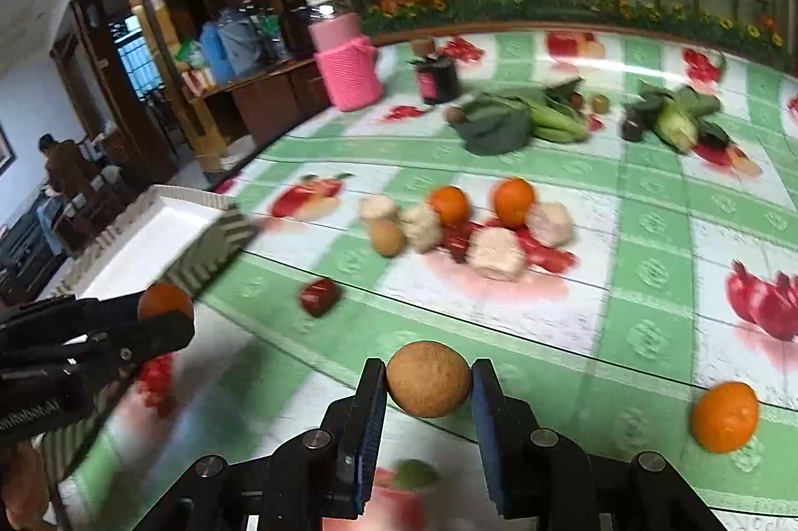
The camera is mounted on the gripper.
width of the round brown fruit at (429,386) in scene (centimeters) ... 3
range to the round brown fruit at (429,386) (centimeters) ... 10
